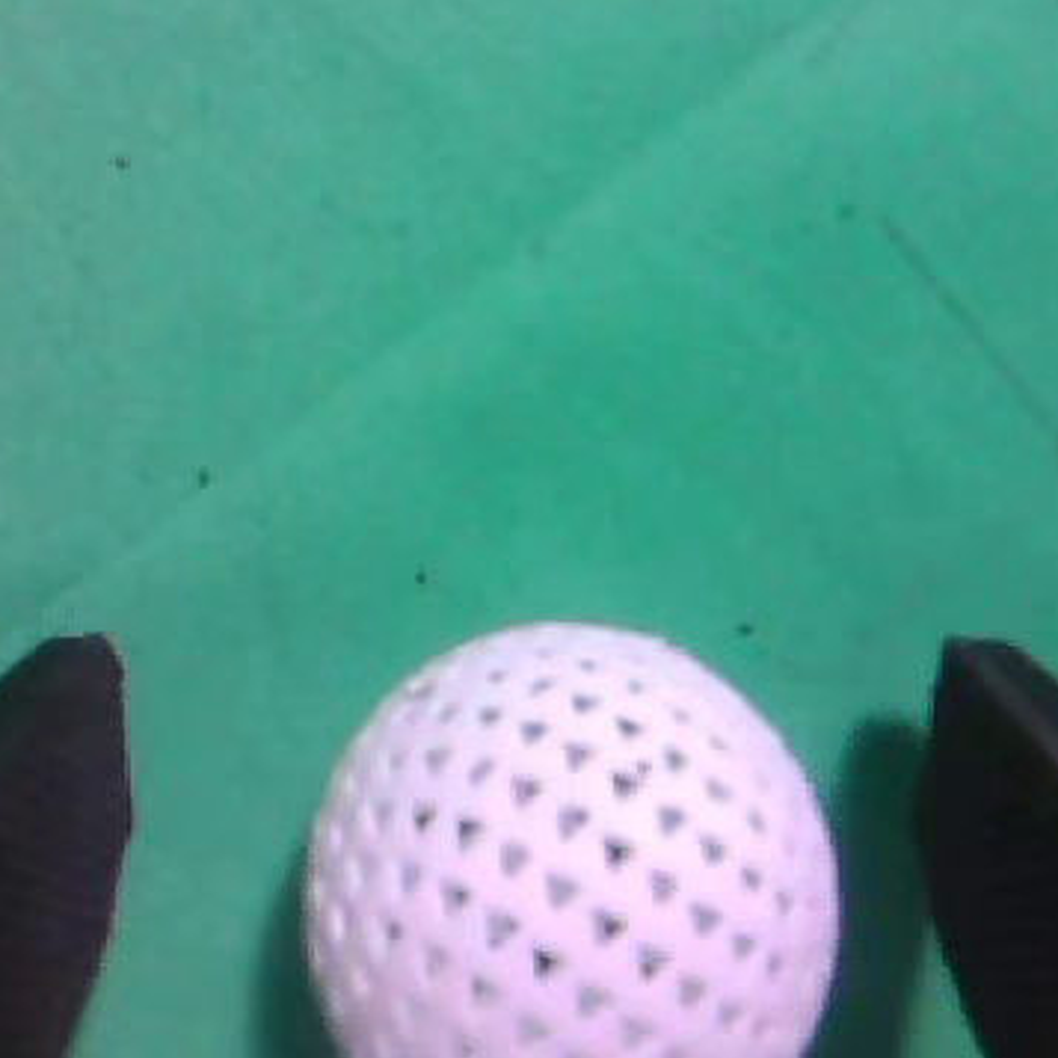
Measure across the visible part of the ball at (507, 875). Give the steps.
Physical size ≈ 3.8 cm
Edge pixels: (306, 875), (837, 875)
Apparent size = 837 − 306 = 531 px
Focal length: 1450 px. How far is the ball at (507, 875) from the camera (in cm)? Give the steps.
Distance from the camera = focal length × physical size / apparent size = 1450 × 3.8 / 531 = 10.4 cm
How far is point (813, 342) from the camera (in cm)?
13.4
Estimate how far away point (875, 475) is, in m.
0.135
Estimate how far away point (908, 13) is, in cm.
13.3
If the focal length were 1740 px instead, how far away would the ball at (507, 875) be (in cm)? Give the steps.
Distance from the camera = focal length × physical size / apparent size = 1740 × 3.8 / 531 = 12.5 cm
